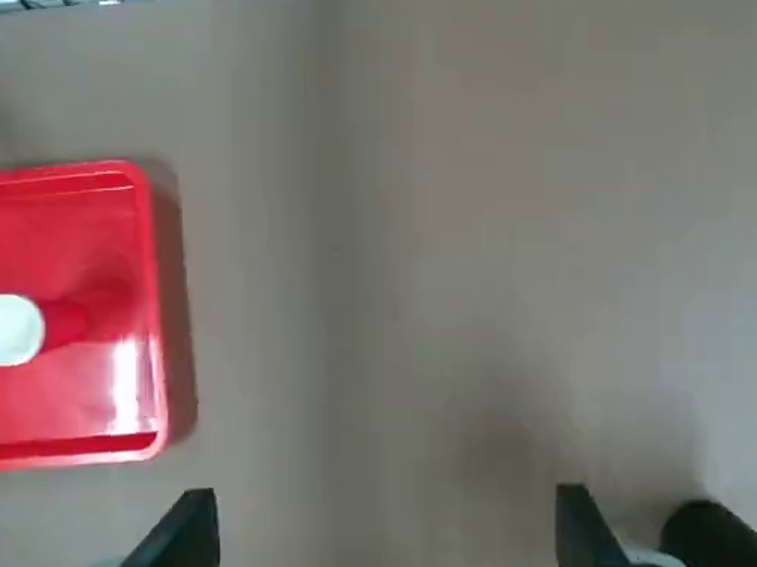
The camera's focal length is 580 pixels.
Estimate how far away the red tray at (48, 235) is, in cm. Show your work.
Physical span ~ 32.9 cm
Opposite edges: (37, 169), (59, 465)
Apparent span = sqrt((59 - 37)**2 + (465 - 169)**2) = 297 px
Depth = focal length * physical span / apparent span = 580 * 32.9 / 297 = 64.2 cm
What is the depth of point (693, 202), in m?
0.631
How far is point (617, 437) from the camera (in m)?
0.640
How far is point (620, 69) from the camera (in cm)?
63.2
